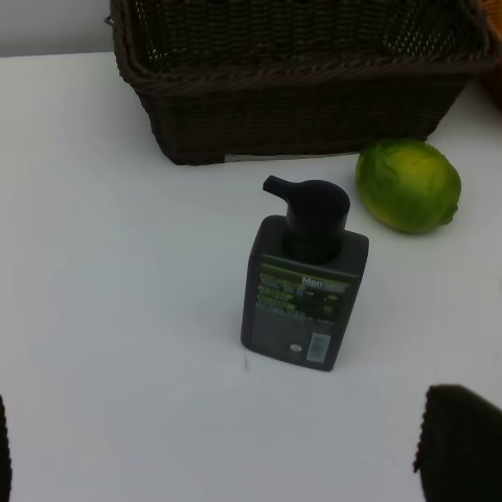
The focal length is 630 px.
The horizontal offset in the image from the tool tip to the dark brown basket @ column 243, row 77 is 1.3 in right.
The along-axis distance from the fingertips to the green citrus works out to 13.4 in.
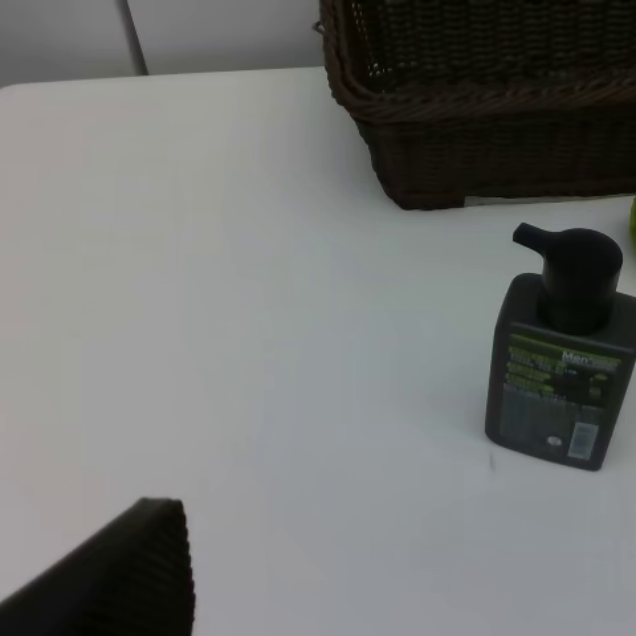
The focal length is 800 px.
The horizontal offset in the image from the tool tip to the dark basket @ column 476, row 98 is 1.0 in right.
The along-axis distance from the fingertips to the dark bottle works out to 8.5 in.
